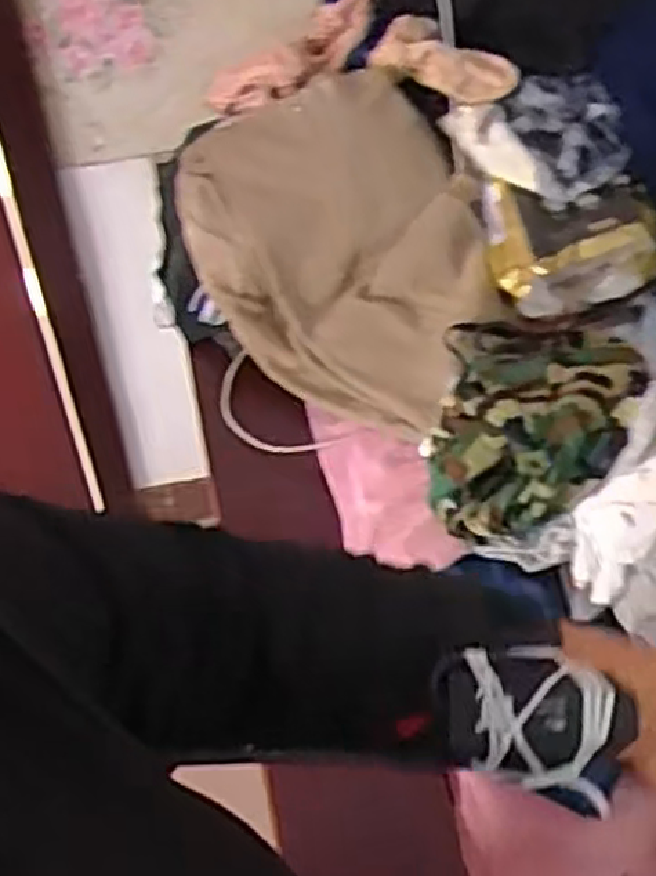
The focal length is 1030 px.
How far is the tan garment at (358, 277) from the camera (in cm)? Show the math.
Opposite edges: (211, 128), (435, 425)
True size ≈ 35.2 cm
Apparent size = sqrt((435 - 211)^2 + (425 - 128)^2) = 372 px
Depth = focal length * true size / apparent size = 1030 * 35.2 / 372 = 97.5 cm
